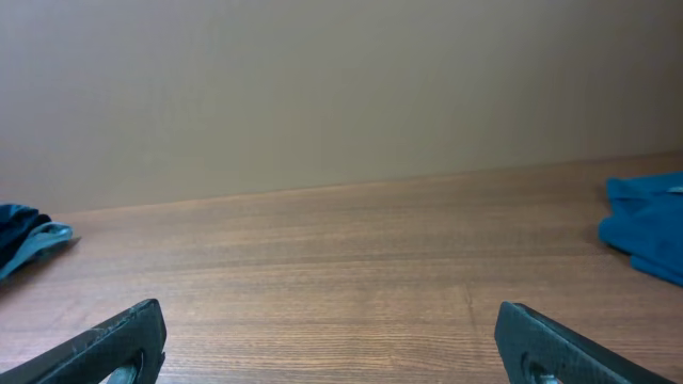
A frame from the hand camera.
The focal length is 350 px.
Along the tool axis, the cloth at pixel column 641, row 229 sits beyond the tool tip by 9.2 in.
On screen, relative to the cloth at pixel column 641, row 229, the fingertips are lower.
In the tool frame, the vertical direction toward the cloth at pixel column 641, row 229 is down.
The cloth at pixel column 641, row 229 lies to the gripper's right.
